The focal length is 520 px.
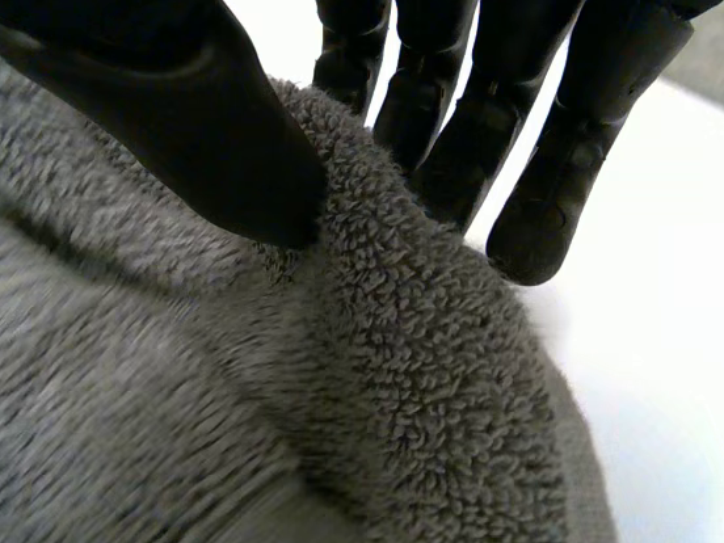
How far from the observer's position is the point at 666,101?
470 millimetres

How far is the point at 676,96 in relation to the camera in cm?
48.1

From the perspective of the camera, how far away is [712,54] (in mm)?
480

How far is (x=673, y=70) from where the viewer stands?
505mm

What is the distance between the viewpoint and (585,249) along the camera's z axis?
0.313 meters

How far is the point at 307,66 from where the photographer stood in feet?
1.488
